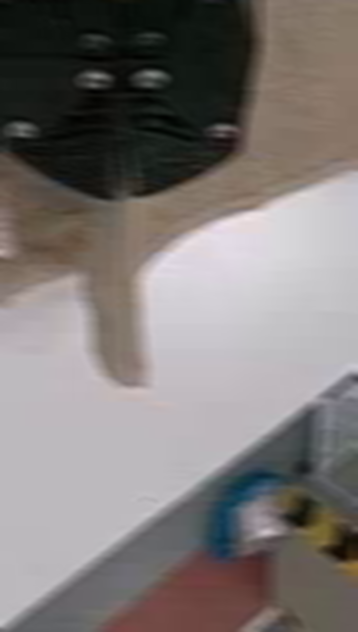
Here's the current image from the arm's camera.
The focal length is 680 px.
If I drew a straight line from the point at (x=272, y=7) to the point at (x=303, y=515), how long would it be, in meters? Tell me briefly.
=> roughly 2.25 meters
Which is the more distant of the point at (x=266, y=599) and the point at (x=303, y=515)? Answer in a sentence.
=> That's the point at (x=266, y=599).
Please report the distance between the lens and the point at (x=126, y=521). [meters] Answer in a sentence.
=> I'd say 0.48 meters.
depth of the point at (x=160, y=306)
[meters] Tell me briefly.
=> Estimated at 0.42 meters.
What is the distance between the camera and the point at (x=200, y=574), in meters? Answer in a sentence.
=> The point at (x=200, y=574) sits about 2.39 meters away.
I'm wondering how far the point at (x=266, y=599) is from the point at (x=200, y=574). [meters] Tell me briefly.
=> 0.70 meters or so.
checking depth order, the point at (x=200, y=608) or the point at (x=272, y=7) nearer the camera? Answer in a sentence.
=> I'd say the point at (x=272, y=7).
